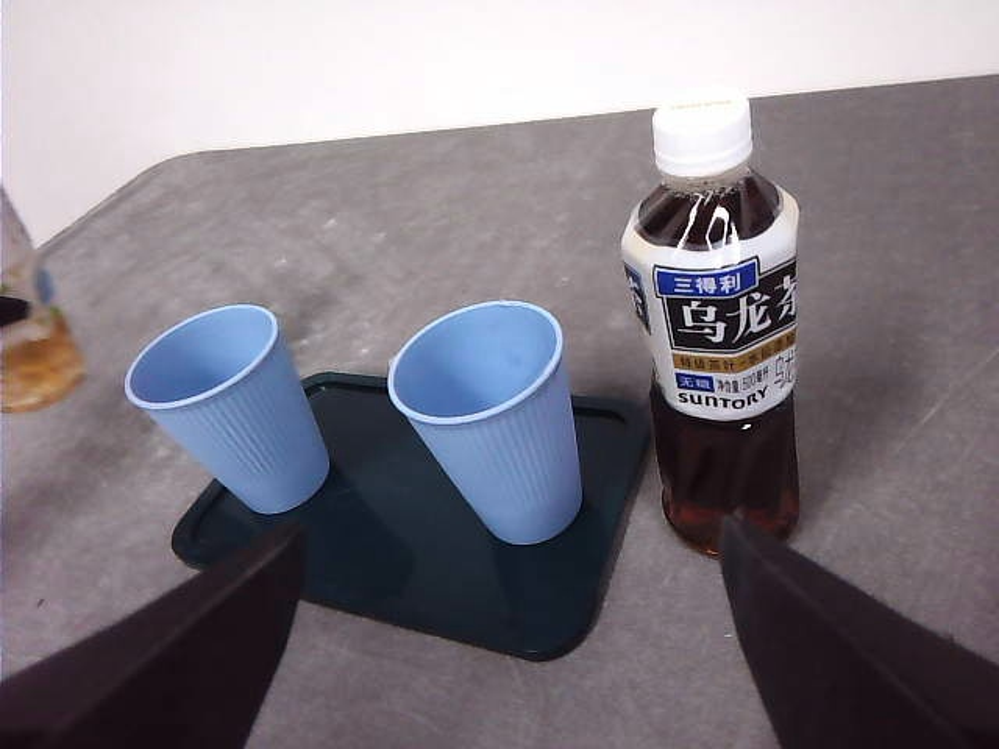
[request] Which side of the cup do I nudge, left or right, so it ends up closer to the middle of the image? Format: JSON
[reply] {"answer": "left"}
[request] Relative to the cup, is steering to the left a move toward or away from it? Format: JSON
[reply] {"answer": "toward"}
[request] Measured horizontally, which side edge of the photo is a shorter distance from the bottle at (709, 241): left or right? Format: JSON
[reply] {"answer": "right"}
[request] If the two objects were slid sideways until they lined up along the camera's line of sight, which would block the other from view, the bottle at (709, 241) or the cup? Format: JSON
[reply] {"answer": "the bottle"}
